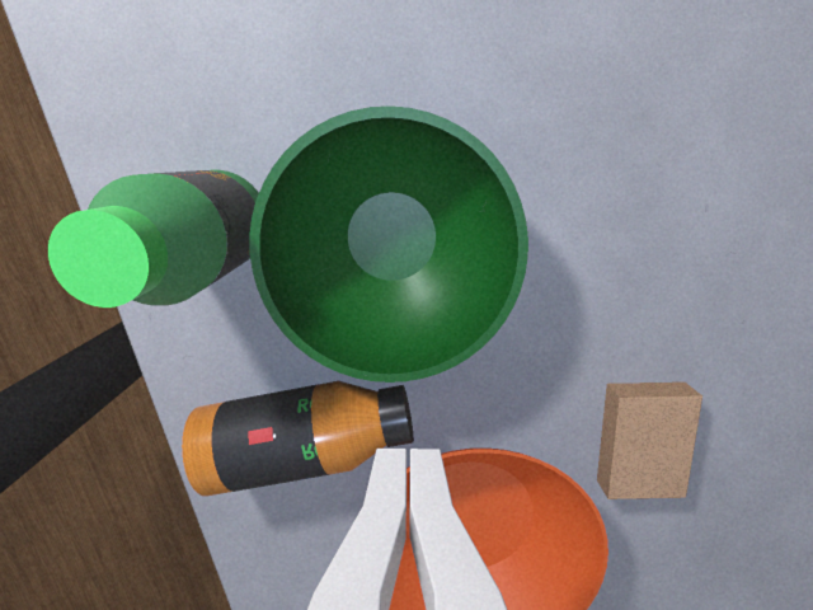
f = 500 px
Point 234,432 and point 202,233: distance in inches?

About 4.3 in.

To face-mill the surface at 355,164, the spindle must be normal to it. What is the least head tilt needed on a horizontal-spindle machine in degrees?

About 46 degrees.

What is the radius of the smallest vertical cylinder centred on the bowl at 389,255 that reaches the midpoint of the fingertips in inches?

About 1.6 in.

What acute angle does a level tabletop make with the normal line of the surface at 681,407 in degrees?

About 90 degrees.

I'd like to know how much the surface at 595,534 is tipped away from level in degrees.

About 60 degrees.

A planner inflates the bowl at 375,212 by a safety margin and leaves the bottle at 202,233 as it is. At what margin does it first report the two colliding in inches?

About 0.2 in.

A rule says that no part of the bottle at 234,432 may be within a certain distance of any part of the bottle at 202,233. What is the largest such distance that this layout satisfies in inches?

About 2.6 in.

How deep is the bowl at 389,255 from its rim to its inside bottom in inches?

About 1.9 in.

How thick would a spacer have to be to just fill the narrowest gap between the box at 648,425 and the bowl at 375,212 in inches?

About 3.6 in.

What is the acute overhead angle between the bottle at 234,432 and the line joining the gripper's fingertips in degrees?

About 11 degrees.

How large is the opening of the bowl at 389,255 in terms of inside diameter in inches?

About 4.3 in.

